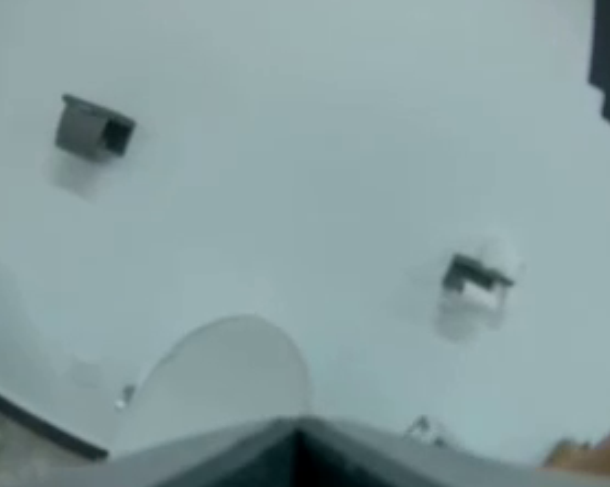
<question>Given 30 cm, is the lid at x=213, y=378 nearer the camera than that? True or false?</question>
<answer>false</answer>
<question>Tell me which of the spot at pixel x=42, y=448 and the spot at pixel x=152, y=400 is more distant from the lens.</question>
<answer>spot at pixel x=42, y=448</answer>
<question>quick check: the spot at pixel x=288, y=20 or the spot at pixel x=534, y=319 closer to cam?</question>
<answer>spot at pixel x=288, y=20</answer>
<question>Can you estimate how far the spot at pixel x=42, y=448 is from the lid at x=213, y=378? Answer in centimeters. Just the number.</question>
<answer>88.7</answer>
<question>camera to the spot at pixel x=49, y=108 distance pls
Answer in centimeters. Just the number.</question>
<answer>76.8</answer>
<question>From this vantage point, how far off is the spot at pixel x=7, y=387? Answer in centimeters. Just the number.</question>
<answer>84.2</answer>
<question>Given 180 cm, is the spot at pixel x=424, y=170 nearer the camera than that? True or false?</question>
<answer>true</answer>
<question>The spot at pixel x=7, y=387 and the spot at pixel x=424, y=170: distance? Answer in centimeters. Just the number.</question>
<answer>152.0</answer>
